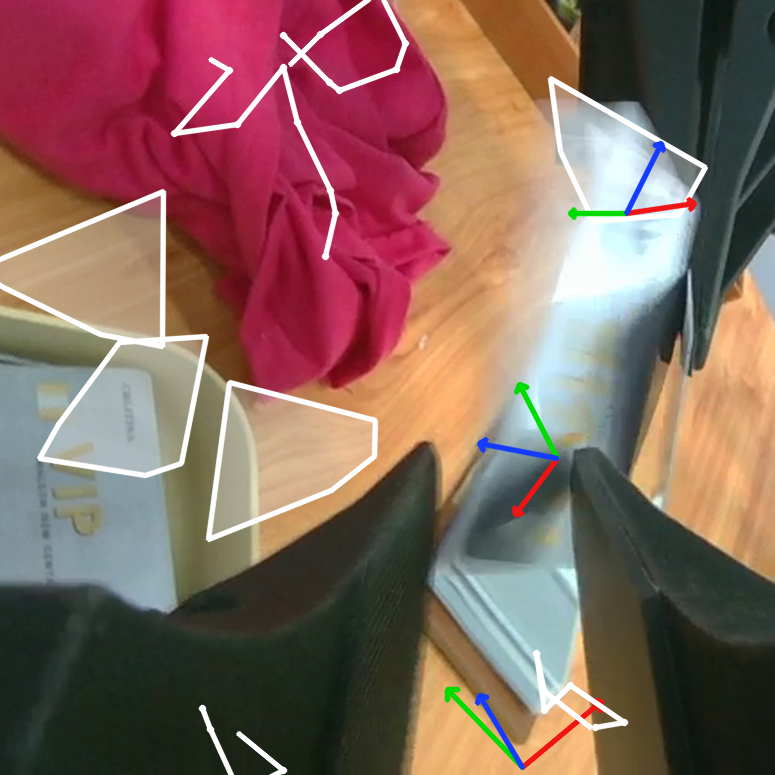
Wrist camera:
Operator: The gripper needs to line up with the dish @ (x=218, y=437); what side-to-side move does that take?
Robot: Left by 9.4 centimeters
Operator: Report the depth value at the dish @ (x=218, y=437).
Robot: 25.1 centimeters
